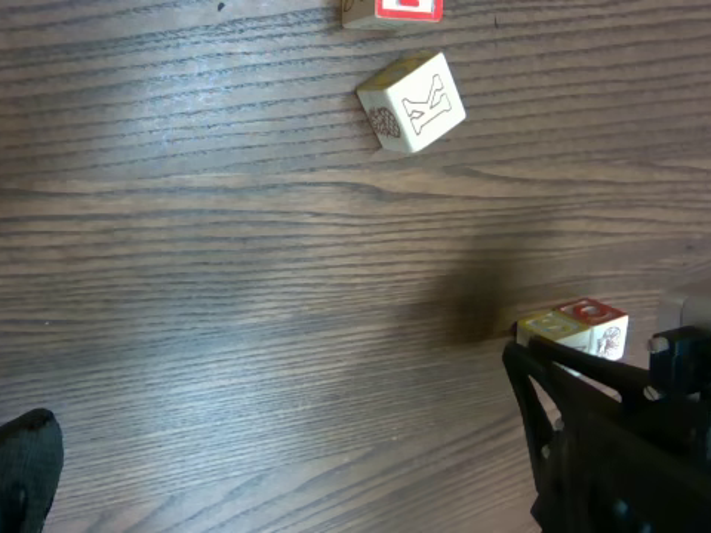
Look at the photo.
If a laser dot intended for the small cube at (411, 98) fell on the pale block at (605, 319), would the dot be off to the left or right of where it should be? right
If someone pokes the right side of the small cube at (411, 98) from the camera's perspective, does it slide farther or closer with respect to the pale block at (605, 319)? farther
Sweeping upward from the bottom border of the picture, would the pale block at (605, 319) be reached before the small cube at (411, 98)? yes
